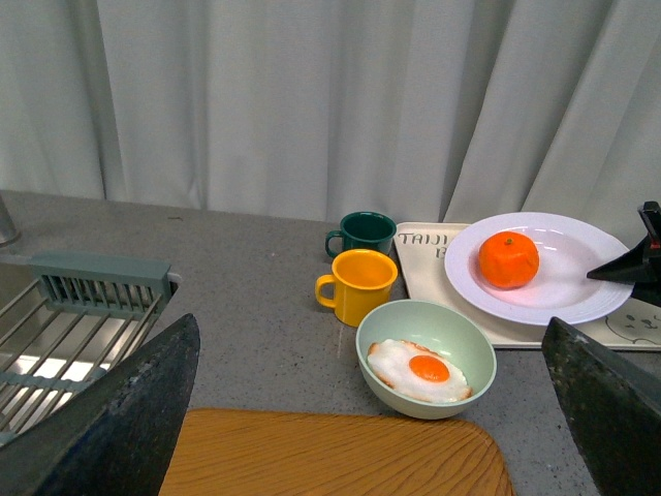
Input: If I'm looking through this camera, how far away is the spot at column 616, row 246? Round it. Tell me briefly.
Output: The camera is separated from the spot at column 616, row 246 by 53 centimetres.
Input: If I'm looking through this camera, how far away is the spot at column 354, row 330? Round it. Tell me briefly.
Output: The camera is separated from the spot at column 354, row 330 by 49 centimetres.
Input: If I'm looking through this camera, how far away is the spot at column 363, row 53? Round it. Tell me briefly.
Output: The camera is separated from the spot at column 363, row 53 by 55 centimetres.
